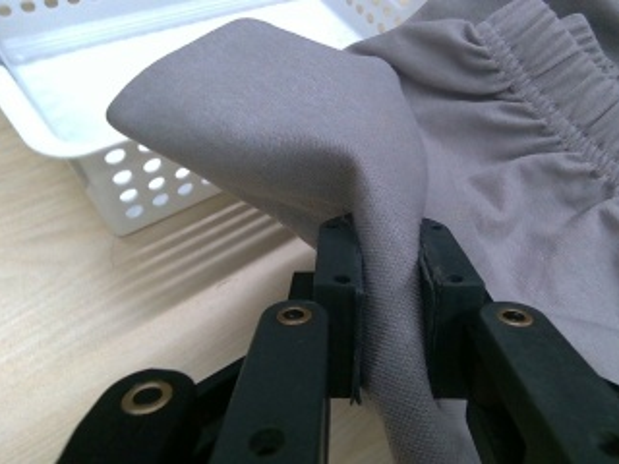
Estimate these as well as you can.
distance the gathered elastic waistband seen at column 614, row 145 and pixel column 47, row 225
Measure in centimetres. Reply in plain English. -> They're about 29.2 centimetres apart.
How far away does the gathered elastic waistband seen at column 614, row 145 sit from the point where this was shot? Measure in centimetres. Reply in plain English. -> 16.9 centimetres.
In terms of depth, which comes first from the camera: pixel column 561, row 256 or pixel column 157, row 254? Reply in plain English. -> Pixel column 561, row 256 is in front.
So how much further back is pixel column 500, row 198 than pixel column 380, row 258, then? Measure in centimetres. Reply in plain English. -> 8.0 centimetres.
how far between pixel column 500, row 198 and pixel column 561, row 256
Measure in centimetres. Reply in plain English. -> Estimated: 3.5 centimetres.
